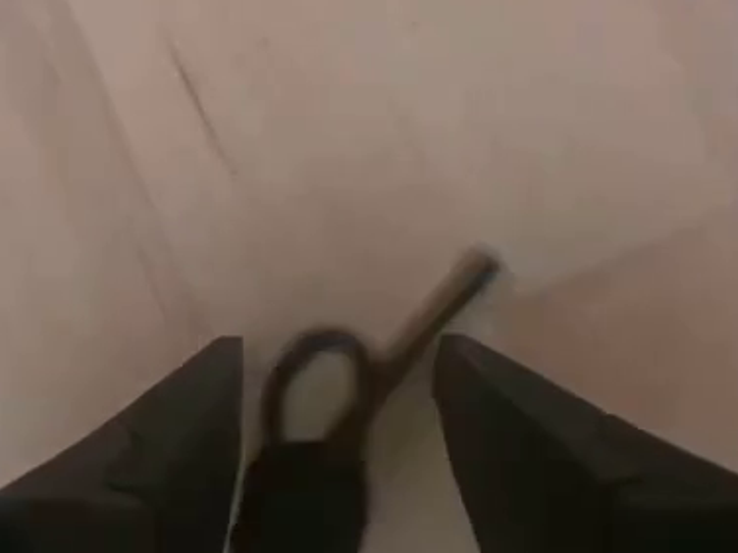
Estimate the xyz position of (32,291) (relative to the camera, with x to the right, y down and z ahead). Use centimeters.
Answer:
(-6.0, 0.3, 10.8)

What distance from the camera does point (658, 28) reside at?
11.3cm

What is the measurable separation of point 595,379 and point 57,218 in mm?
98

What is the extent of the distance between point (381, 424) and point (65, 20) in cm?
9.1

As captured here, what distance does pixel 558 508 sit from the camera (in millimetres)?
74

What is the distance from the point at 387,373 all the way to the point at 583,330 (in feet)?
0.113

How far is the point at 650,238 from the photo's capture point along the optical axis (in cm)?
11.5

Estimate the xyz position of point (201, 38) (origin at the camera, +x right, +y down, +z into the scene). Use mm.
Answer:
(-29, -42, 107)

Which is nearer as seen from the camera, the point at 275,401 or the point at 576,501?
the point at 576,501

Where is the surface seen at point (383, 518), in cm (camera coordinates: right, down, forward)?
(0.2, 4.2, 11.4)

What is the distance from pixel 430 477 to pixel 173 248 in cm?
6.0

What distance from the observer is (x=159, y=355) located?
0.110 metres

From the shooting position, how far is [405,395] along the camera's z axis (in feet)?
0.371

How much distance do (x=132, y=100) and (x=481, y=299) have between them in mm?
70

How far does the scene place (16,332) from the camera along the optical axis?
0.108m

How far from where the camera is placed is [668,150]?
11.4cm

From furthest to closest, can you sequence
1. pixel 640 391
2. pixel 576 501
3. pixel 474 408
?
pixel 640 391 > pixel 474 408 > pixel 576 501

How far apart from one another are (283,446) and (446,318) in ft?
0.118

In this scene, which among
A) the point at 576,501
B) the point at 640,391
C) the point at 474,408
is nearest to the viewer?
the point at 576,501

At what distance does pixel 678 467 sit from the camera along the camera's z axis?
2.71 inches

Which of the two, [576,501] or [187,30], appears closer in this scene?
[576,501]

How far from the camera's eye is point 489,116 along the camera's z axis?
112mm
